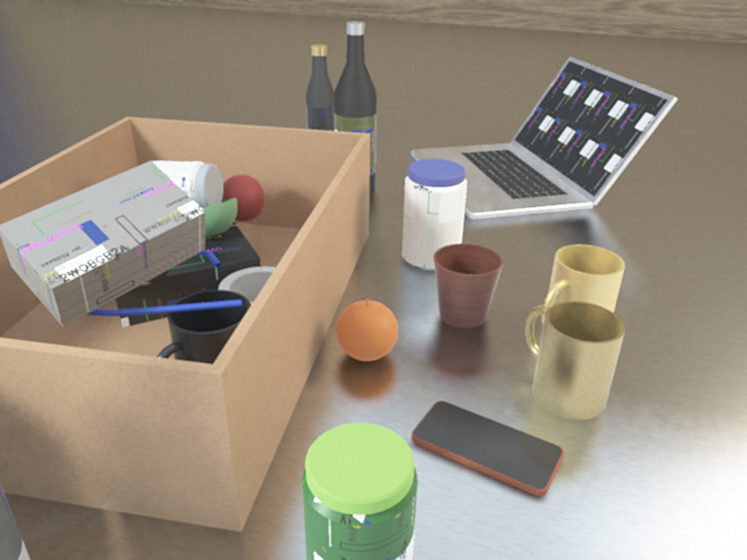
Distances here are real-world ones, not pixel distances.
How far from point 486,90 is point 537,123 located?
59.9cm

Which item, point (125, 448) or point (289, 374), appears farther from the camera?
point (289, 374)

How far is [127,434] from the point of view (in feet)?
1.68

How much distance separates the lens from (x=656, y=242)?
105.1cm

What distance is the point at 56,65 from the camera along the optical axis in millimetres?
2151

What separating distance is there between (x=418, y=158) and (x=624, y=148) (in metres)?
0.41

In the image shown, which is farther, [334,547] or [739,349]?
[739,349]

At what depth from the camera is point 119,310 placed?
2.118ft

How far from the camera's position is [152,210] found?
65.8cm

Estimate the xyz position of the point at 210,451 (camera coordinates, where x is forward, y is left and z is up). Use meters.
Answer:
(0.505, 0.129, -0.135)

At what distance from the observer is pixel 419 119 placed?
5.427 ft

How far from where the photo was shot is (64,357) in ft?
1.58

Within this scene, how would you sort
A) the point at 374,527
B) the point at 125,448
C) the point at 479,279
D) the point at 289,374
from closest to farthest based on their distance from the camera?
1. the point at 374,527
2. the point at 125,448
3. the point at 289,374
4. the point at 479,279

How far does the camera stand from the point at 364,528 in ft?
1.49

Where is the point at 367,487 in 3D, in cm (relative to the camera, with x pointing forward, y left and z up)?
(45.5, 0.4, -14.8)

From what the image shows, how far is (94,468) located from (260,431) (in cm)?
14.1

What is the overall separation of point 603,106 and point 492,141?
0.32m
